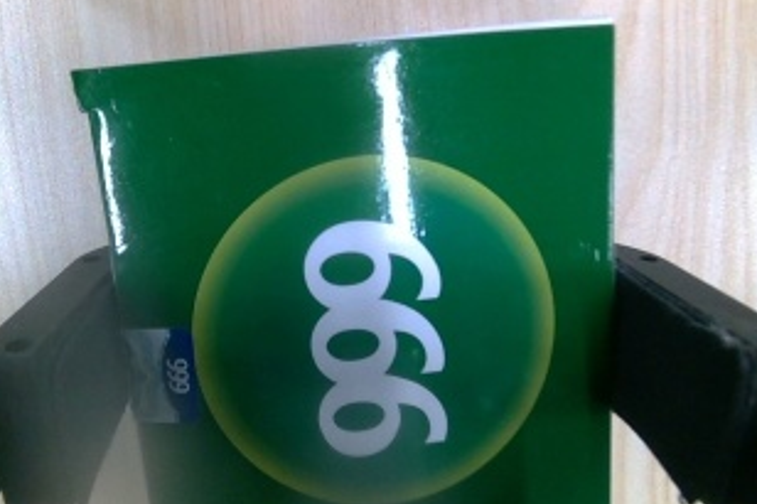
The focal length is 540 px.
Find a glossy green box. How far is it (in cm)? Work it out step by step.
Location: (345, 188)
Opposite edges: (116, 276), (610, 276)
Size in pixels = 610 - 116 = 494 px
Physical size ≈ 7.2 cm
Depth = focal length × physical size / size in pixels = 540 × 7.2 / 494 = 7.9 cm
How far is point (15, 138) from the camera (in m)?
0.146
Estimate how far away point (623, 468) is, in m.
0.166
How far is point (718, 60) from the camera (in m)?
0.144
